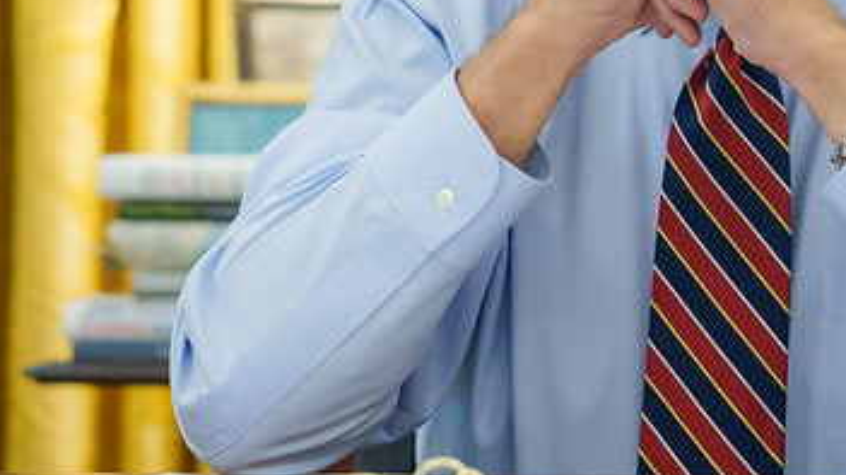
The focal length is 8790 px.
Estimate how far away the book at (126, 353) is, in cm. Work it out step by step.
Edge pixels: (71, 352), (169, 352)
True size ≈ 5.3 cm
Size in the image = 169 - 71 = 98 px
Depth = focal length · true size / size in the image = 8790 · 5.3 / 98 = 475.4 cm
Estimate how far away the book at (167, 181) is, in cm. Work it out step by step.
Edge pixels: (96, 177), (250, 177)
True size ≈ 8.3 cm
Size in the image = 250 - 96 = 154 px
Depth = focal length · true size / size in the image = 8790 · 8.3 / 154 = 473.7 cm
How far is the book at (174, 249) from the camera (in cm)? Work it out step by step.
Edge pixels: (105, 229), (226, 229)
True size ≈ 6.6 cm
Size in the image = 226 - 105 = 121 px
Depth = focal length · true size / size in the image = 8790 · 6.6 / 121 = 479.5 cm
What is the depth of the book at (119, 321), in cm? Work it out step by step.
Edge pixels: (61, 317), (174, 319)
True size ≈ 6.1 cm
Size in the image = √((174 - 61)² + (319 - 317)²) = 113 px
Depth = focal length · true size / size in the image = 8790 · 6.1 / 113 = 474.5 cm
